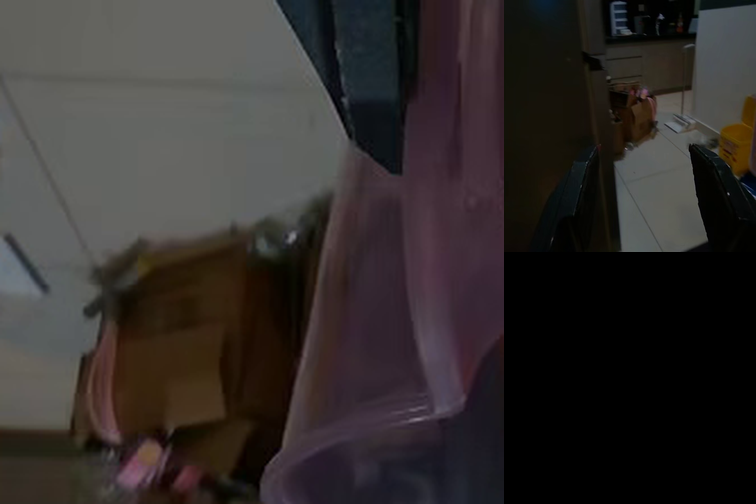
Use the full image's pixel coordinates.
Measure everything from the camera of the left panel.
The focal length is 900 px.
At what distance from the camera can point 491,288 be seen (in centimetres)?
8.0

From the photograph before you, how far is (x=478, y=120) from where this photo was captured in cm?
8.2

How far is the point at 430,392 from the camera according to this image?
81 mm

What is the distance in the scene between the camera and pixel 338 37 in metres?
0.075

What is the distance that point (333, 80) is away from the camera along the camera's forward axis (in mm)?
78

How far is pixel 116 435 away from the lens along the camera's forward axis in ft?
4.841

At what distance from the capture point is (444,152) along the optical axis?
0.083m

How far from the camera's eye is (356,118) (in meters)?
0.082
